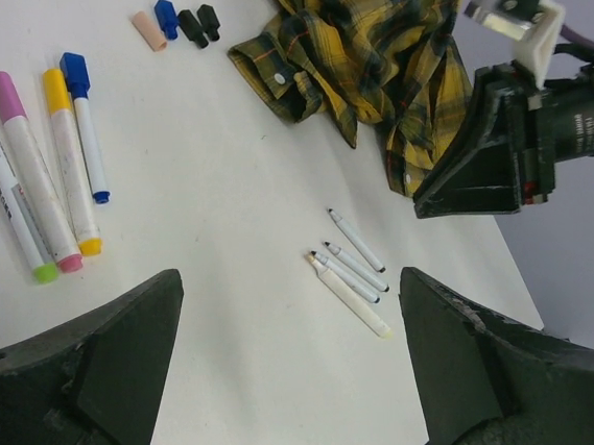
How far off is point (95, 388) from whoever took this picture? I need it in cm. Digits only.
8.3

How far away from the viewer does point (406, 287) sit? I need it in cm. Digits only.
13.8

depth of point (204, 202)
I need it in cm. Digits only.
30.0

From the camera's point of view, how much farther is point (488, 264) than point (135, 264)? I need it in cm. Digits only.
37.4

